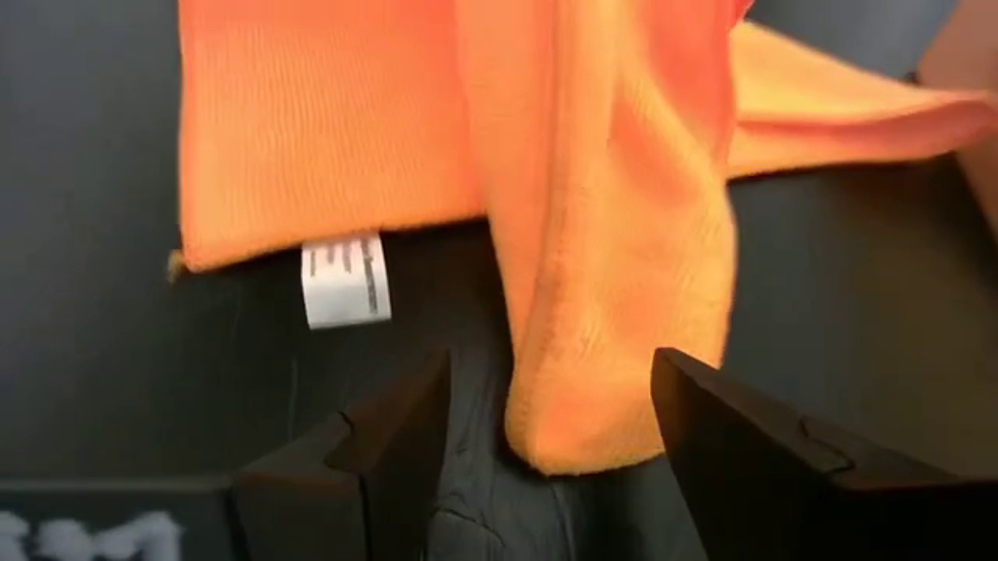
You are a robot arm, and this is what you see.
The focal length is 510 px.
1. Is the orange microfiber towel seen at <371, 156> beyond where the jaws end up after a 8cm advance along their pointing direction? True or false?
False
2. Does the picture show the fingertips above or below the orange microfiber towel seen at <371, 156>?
Below
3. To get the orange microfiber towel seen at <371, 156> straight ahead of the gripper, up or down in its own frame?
Up
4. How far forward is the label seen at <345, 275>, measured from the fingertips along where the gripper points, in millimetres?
Approximately 30mm
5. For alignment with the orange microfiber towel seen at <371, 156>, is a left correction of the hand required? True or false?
True
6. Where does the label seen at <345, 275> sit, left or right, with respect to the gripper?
Left
